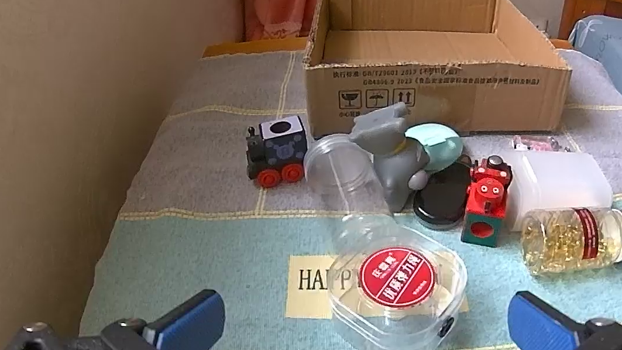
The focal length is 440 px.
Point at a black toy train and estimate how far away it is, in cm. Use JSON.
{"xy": [278, 152], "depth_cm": 34.6}
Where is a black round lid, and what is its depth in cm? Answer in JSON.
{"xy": [443, 199], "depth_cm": 33.7}
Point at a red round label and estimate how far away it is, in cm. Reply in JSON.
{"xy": [402, 296], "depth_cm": 23.9}
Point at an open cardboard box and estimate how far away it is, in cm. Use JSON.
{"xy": [430, 90], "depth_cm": 38.2}
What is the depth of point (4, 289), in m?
0.255
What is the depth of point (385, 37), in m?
0.560
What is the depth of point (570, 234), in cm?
26.9
